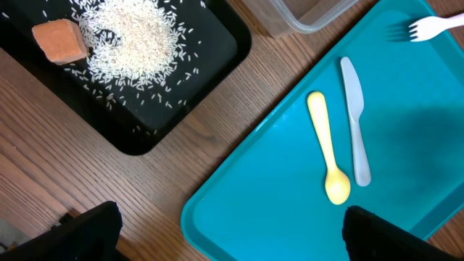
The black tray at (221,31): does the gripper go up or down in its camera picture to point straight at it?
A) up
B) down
A) up
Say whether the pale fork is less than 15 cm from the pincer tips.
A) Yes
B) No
B) No
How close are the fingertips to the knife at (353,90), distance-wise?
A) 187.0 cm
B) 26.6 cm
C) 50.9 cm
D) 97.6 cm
B) 26.6 cm
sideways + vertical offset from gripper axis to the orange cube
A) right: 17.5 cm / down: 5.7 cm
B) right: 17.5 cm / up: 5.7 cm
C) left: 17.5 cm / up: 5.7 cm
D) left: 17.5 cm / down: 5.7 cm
C) left: 17.5 cm / up: 5.7 cm
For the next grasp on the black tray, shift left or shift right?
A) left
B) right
A) left
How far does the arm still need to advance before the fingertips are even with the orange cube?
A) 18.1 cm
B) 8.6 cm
A) 18.1 cm
